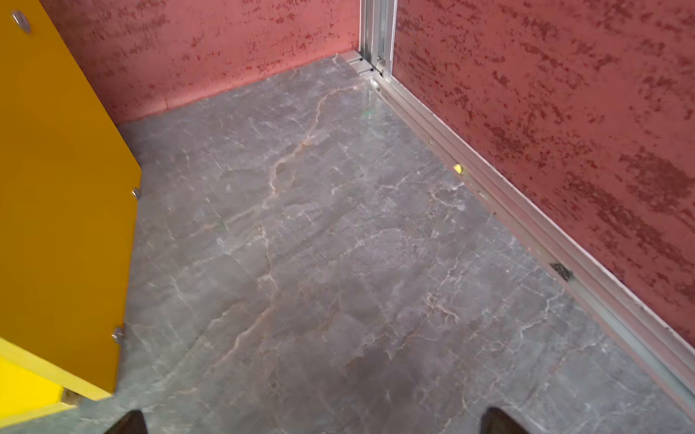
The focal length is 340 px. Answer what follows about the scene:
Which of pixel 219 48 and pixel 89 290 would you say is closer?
pixel 89 290

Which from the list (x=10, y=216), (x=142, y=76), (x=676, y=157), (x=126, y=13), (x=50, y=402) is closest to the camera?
(x=10, y=216)

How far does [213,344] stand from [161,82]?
0.31 metres

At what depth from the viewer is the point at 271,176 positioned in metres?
0.30

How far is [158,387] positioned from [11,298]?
93 millimetres

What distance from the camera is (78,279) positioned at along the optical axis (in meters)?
0.18

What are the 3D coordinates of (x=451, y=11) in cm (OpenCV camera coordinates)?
(9.7, -18.3, 35.6)

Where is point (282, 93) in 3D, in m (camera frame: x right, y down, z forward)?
(-0.075, -0.129, 0.384)

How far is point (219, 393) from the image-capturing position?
189mm

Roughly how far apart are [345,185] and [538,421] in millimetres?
195

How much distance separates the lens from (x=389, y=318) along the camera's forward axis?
0.22 metres

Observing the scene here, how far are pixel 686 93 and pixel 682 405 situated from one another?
159mm

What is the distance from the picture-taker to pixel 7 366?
0.602 feet

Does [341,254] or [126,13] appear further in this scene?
[126,13]

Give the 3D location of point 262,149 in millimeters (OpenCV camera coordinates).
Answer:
(-85, -60, 325)

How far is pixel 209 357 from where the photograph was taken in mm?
201

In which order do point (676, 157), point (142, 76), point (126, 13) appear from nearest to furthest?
point (676, 157) < point (126, 13) < point (142, 76)

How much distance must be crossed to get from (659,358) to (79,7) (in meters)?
0.51

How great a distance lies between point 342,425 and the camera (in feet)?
0.59

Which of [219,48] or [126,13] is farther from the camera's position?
[219,48]

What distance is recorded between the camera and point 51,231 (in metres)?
0.17

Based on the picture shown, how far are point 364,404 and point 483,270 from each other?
0.384 ft

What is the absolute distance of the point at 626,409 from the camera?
19.1 centimetres
